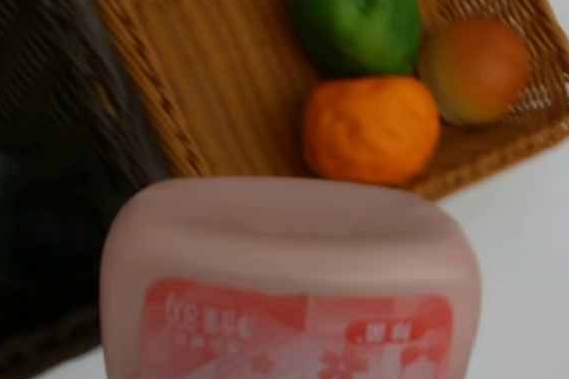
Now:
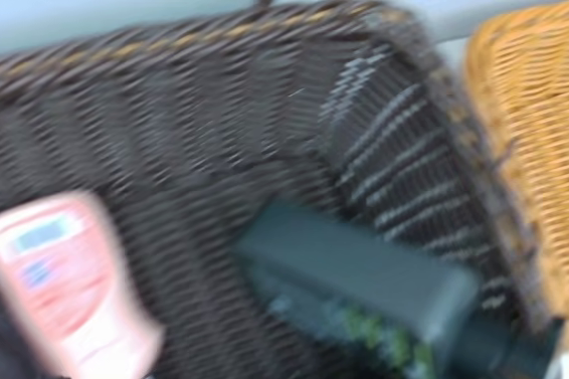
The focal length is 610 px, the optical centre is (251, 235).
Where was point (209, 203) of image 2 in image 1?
out of view
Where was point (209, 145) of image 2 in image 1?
out of view
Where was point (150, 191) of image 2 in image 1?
out of view
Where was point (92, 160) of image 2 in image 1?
out of view
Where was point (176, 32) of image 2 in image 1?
out of view
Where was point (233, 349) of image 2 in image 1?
out of view
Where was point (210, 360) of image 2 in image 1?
out of view
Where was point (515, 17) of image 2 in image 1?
out of view
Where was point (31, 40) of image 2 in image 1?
out of view
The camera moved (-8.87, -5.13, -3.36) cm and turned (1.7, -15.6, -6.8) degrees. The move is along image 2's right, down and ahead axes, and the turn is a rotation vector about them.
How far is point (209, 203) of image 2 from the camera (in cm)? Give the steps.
Match in image 1: out of view, so can't triangulate
Depth ≈ 38.3 cm
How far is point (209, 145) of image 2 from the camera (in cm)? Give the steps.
Match in image 1: out of view, so can't triangulate
Depth ≈ 36.5 cm
